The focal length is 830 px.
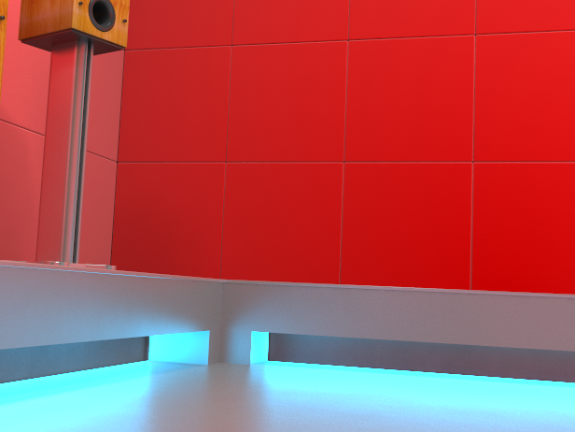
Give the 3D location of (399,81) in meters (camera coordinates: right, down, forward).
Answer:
(0.44, -0.53, 3.29)

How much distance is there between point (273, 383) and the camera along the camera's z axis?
6.63 feet

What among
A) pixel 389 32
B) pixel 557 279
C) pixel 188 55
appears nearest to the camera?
pixel 557 279

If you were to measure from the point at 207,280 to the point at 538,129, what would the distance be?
58.0 inches

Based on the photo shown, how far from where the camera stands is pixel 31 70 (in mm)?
2903

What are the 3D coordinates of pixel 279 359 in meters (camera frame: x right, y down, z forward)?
(-0.03, 0.46, 2.69)

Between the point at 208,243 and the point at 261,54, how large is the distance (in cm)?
82

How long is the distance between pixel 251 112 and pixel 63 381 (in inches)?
71.8

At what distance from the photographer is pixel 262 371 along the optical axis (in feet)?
7.59

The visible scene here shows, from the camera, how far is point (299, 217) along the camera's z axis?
3.34 meters

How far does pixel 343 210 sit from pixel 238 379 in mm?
1333

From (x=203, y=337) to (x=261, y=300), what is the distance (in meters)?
0.21

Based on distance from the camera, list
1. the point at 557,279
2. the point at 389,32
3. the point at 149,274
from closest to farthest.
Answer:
the point at 149,274
the point at 557,279
the point at 389,32

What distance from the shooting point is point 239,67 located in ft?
11.4

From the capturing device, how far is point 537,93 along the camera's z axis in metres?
3.15

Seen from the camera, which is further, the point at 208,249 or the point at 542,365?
the point at 208,249

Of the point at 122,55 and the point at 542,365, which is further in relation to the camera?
the point at 122,55

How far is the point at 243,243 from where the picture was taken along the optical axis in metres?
3.39

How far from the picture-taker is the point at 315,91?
3378 mm

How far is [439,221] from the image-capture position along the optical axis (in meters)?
3.20

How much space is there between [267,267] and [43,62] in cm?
118

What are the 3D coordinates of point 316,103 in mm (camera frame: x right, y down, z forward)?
(119, -458, 3369)
